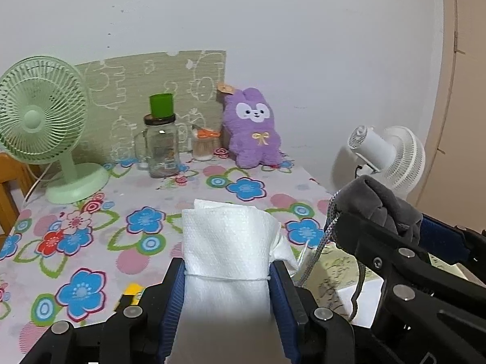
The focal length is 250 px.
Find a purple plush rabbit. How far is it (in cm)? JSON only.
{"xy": [255, 129], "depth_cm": 58.2}
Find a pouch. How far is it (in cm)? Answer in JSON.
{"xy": [381, 206], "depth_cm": 10.4}
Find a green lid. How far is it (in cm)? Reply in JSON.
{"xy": [162, 106], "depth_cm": 48.4}
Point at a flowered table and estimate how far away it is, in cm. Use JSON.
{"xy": [77, 242], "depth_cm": 37.5}
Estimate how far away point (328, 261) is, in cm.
25.1
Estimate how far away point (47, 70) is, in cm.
29.7
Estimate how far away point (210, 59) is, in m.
0.570
